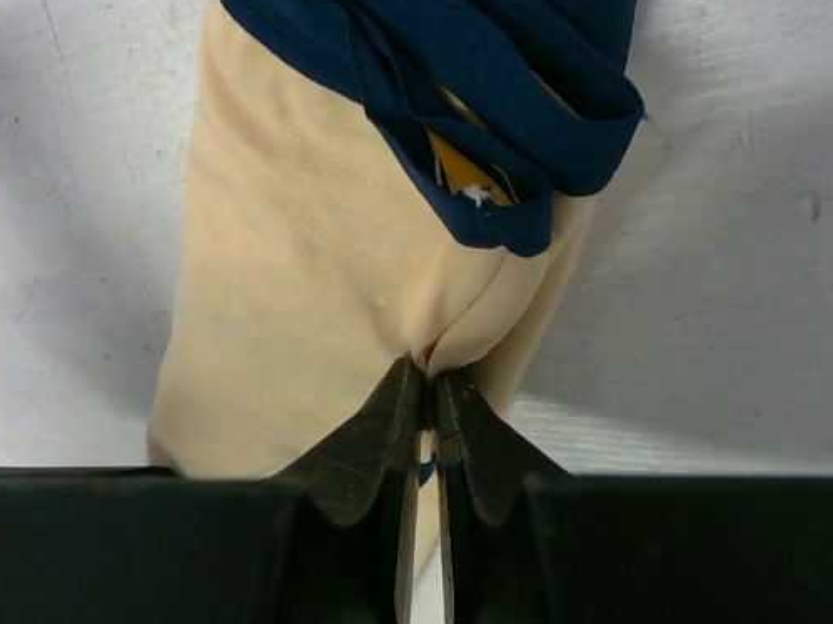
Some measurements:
Considering only the image's vertical axis, to reach the dark waistband at pixel (451, 17), which way does the underwear at pixel (318, 251) need to move?
Answer:
up
As seen in the picture, which way should the gripper move horizontally to close the gap between itself and the underwear at pixel (318, 251)?
Answer:
left
From the camera's view, compared with the dark waistband at pixel (451, 17), is the underwear at pixel (318, 251) right or left?
Answer:
left
